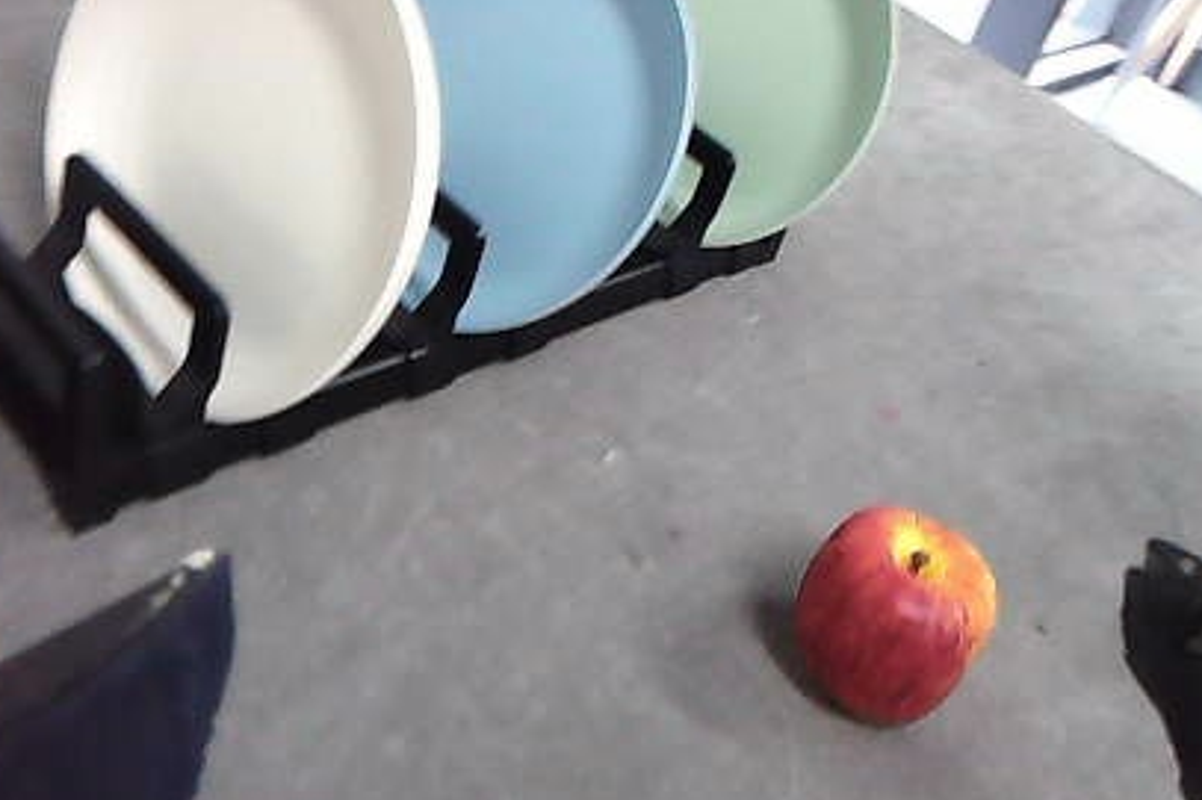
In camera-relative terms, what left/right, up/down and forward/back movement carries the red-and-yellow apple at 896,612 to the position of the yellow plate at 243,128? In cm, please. 24.9 cm to the left / 18.0 cm up / 5.5 cm forward
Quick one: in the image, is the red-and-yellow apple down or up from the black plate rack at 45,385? Down
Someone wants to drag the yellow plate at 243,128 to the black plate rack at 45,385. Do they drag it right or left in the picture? Left
